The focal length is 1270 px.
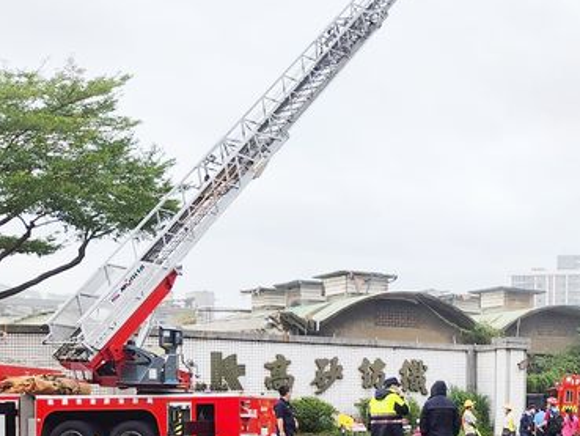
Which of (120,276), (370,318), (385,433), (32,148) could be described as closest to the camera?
(385,433)

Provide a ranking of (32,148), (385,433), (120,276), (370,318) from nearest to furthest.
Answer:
(385,433), (120,276), (32,148), (370,318)

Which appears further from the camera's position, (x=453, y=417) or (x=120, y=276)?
(x=120, y=276)

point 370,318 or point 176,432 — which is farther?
point 370,318

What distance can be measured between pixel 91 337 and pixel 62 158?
849cm

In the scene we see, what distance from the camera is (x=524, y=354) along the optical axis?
38134 mm

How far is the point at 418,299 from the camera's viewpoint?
58977mm

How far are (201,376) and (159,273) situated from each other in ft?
22.6

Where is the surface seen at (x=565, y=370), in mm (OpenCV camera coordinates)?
(13068, 7250, 59721)

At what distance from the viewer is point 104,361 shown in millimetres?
25994

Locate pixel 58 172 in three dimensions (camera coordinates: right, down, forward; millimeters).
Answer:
(-5859, -1156, 32626)

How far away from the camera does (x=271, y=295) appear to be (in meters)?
75.9

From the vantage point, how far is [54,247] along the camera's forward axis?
35.2 meters

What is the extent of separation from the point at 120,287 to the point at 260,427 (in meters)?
5.30

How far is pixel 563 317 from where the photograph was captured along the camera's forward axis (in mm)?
65530

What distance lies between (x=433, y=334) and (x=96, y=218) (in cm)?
2869

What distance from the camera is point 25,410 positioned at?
23131mm

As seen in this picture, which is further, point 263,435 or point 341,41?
point 341,41

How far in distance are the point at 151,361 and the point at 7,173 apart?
27.9ft

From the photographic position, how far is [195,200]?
27969 millimetres

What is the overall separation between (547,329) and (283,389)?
154 feet

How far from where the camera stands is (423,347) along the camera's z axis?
38.1 meters

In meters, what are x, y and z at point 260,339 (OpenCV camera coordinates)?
(-0.81, 3.31, 34.78)
